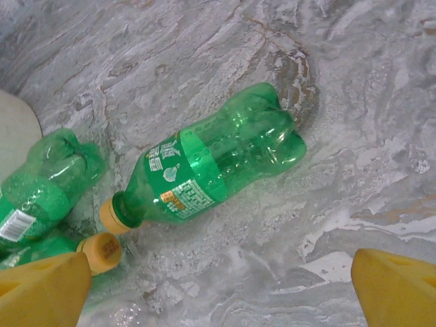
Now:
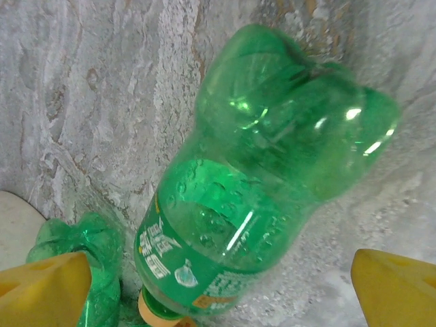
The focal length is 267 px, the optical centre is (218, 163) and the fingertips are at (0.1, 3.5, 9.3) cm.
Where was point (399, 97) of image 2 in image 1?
[312, 159]
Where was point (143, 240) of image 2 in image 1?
[153, 150]
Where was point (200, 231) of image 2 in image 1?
[197, 150]
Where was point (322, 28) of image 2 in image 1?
[295, 112]
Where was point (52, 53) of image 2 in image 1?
[144, 43]
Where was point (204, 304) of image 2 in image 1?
[166, 199]
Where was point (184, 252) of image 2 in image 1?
[180, 159]
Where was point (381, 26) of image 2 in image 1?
[318, 125]
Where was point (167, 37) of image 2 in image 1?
[220, 75]
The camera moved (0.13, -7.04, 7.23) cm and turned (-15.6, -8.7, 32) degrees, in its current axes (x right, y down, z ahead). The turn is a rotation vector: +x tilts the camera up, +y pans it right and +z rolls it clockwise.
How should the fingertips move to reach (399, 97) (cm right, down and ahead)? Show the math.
Same point in image 1: (312, 159)
Lens distortion: small
Without the rotation = (312, 159) rotated by (15.6, 8.7, -32) degrees = (326, 15)
Parallax in y = 15 - 97 = -82 px
Pixels from centre = 15 - 163 = -148 px
Depth = (focal length * move down - pixels from centre * move ahead) / parallax = (267 * (-7.04) - (-148) * 7.23) / (-82) = (-1879.68 - (-1070.04)) / (-82) = -809.64 / (-82) = 9.9 cm
Right of the camera = (x - centre x) * depth / focal length = (399 - 218) * 9.9 / 267 = 6.7 cm
Down from the camera = (y - centre y) * depth / focal length = (97 - 163) * 9.9 / 267 = -2.4 cm
From the fingertips = (right, down, depth) - fingertips = (6.7, -2.4, 9.9) - (0.1, 3.5, 9.3) = (6.6, -5.9, 0.6) cm
Would closing now pinch that exact spot? no
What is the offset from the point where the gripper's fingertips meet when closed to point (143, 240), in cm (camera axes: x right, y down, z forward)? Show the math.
Same point in image 1: (153, 150)
Lens distortion: small
Without the rotation = (153, 150) rotated by (15.6, 8.7, -32) degrees = (174, 106)
Parallax in y = 106 - 240 = -134 px
Pixels from centre = 106 - 163 = -57 px
Depth = (focal length * move down - pixels from centre * move ahead) / parallax = (267 * (-7.04) - (-57) * 7.23) / (-134) = (-1879.68 - (-412.11)) / (-134) = -1467.57 / (-134) = 11.0 cm
Right of the camera = (x - centre x) * depth / focal length = (143 - 218) * 11.0 / 267 = -3.1 cm
Down from the camera = (y - centre y) * depth / focal length = (240 - 163) * 11.0 / 267 = 3.2 cm
From the fingertips = (right, down, depth) - fingertips = (-3.1, 3.2, 11.0) - (0.1, 3.5, 9.3) = (-3.2, -0.3, 1.7) cm
Would closing now pinch that exact spot? no
